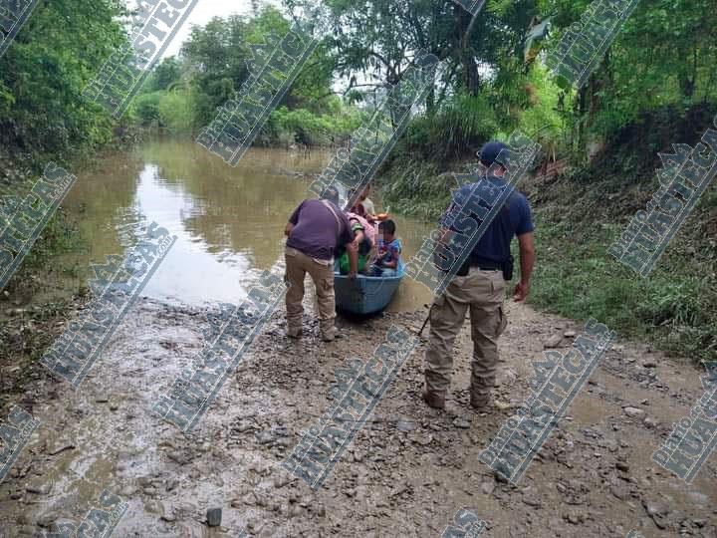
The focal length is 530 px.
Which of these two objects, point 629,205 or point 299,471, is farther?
point 629,205

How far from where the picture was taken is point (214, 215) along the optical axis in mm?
13039

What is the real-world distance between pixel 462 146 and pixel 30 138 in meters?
10.2

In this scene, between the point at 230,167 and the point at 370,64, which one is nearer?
the point at 370,64

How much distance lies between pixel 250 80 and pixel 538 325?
94.1ft

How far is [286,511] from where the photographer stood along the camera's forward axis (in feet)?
10.8

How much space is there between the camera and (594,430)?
4340 mm

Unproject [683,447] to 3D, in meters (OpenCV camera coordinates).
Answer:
(2.53, 1.39, 4.09)

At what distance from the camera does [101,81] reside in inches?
438

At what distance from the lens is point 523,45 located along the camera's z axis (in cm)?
1336

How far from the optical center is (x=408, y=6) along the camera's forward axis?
15398 millimetres

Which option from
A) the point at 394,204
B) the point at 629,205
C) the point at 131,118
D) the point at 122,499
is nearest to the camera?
the point at 122,499

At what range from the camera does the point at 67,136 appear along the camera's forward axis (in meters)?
11.8

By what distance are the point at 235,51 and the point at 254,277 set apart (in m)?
31.3

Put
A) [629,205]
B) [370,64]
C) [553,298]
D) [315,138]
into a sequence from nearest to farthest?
[553,298] → [629,205] → [370,64] → [315,138]

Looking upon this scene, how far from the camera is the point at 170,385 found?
15.6 feet

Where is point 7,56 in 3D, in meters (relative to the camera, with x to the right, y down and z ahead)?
(-5.76, -3.49, 8.61)

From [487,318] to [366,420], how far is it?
4.30 ft

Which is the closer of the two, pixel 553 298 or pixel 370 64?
pixel 553 298

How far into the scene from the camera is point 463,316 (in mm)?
4238

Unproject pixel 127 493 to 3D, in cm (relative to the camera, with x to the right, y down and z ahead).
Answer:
(-147, 143, 335)

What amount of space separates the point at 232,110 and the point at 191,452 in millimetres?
27862

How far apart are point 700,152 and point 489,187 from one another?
553cm
